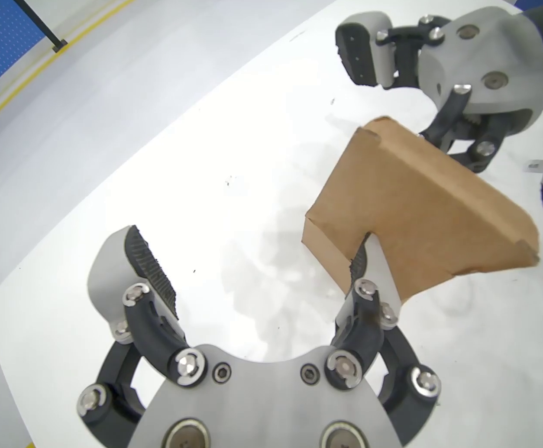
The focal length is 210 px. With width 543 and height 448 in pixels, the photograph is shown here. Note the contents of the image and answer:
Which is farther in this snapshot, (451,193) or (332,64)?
(332,64)

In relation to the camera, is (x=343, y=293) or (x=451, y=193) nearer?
(x=451, y=193)

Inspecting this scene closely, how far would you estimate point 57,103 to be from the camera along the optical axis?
127.1 centimetres

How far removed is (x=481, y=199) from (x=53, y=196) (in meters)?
1.628

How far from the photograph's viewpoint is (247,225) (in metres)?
0.235

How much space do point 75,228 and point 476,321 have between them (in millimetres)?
468

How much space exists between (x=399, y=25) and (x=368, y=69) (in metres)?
0.266

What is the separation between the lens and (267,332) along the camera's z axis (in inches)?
7.96

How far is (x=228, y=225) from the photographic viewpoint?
0.237m

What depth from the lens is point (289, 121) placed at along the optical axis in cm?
27.3

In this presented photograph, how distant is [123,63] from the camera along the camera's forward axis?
1327mm

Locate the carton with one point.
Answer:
(337, 225)

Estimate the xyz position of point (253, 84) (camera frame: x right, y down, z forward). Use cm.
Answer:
(-2.6, -20.0, 29.6)

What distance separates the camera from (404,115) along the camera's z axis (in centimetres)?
26.2

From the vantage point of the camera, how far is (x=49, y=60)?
144.1 centimetres

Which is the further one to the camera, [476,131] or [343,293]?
[343,293]

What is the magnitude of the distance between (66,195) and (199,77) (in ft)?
3.335

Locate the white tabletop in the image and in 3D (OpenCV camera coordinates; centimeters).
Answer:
(167,176), at (-13.4, -6.1, 26.2)

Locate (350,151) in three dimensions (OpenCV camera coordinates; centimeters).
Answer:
(4.1, -3.7, 10.8)
